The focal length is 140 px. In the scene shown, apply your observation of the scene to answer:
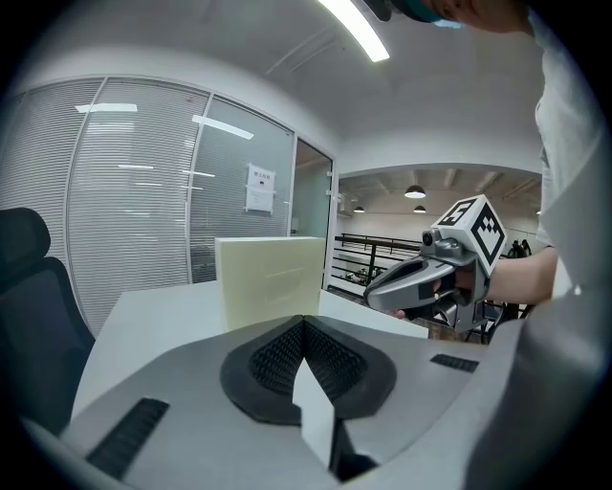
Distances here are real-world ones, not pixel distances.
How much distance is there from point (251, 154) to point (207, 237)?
3.028 feet

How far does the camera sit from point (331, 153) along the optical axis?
2171mm

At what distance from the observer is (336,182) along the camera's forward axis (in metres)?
2.338

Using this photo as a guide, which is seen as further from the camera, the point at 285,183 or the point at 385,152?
the point at 385,152

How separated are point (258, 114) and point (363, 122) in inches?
73.60

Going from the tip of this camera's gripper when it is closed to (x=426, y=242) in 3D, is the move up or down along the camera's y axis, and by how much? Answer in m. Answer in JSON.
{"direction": "up", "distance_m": 0.058}

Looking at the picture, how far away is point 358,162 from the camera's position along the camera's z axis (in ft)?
7.048

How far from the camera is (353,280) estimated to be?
8.992ft

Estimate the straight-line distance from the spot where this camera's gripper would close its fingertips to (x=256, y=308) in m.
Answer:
0.141

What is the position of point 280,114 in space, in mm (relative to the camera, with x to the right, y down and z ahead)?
(-296, -1633, 1418)

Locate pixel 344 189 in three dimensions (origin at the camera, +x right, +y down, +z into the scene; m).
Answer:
(1.279, -1.794, 4.320)

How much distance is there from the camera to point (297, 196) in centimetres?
198.5

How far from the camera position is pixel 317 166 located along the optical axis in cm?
215.0

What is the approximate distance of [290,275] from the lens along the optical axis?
0.258 meters

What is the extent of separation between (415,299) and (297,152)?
2169 mm

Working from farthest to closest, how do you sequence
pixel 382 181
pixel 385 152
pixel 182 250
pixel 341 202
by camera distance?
1. pixel 341 202
2. pixel 382 181
3. pixel 385 152
4. pixel 182 250

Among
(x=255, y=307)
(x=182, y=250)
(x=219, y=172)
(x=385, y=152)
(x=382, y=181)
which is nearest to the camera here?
(x=255, y=307)

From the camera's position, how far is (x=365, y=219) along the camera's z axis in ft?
15.788

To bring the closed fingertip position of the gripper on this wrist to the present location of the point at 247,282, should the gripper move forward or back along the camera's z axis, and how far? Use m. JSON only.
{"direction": "forward", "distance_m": 0.088}

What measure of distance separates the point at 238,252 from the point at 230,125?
5.225ft

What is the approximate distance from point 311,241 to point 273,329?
0.212 m

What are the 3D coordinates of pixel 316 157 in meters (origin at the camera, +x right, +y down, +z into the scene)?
(0.200, -1.406, 2.090)

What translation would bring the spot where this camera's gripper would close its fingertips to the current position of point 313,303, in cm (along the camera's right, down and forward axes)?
(1.3, 8.4, 21.5)

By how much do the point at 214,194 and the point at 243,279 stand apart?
1256 millimetres

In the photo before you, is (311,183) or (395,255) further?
(395,255)

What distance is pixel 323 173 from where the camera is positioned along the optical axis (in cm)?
226.6

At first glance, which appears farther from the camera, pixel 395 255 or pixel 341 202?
pixel 341 202
